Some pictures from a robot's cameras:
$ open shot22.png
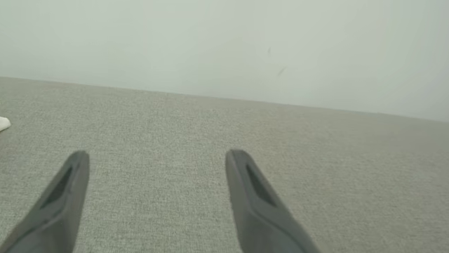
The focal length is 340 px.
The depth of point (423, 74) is 734 mm.
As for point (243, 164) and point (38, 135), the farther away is point (38, 135).
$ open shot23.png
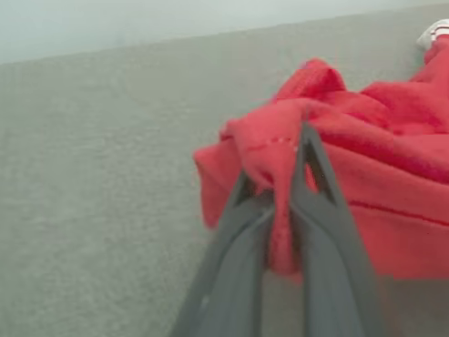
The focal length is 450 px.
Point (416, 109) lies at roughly 268 mm from the camera.
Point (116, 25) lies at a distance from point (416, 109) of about 419 mm.
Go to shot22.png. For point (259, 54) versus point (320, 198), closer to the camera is point (320, 198).
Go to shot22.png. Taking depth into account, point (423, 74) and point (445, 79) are 49 mm apart.
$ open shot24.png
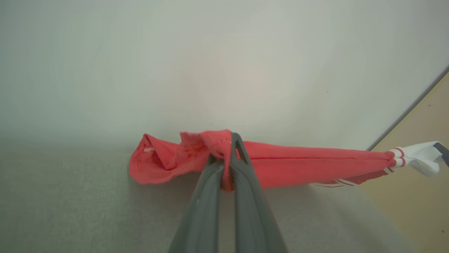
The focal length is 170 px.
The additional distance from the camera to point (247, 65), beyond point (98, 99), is 97 mm.
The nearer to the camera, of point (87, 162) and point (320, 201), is point (87, 162).
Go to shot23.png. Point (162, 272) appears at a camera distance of 224 mm.
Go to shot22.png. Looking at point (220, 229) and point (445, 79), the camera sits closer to point (220, 229).
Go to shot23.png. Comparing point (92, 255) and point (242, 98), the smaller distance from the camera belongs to point (92, 255).
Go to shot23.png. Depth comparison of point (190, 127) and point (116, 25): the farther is point (116, 25).
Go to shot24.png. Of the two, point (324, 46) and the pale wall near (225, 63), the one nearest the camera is the pale wall near (225, 63).
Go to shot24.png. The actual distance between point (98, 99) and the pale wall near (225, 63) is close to 279 mm.
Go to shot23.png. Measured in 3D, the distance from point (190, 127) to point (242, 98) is 52 mm.
